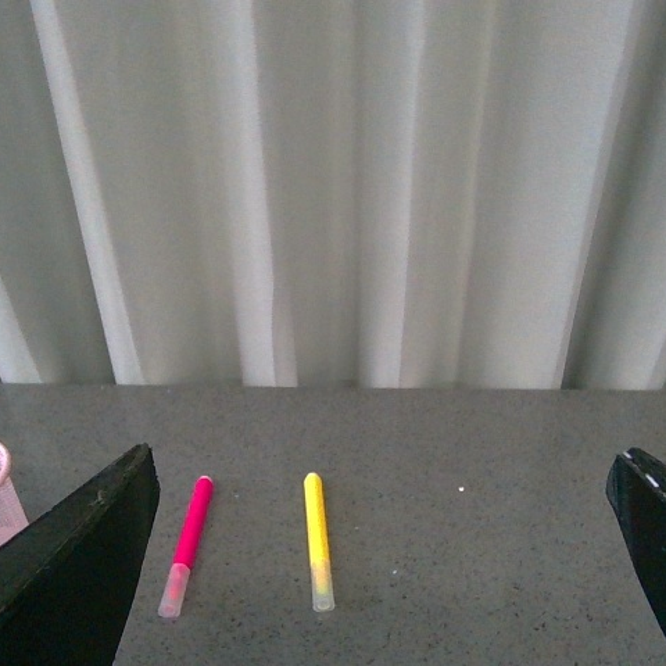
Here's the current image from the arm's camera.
(1) Give a pixel on the pink pen, and its distance along the optical axis in centimetres.
Solution: <188, 544>, 43.5 centimeters
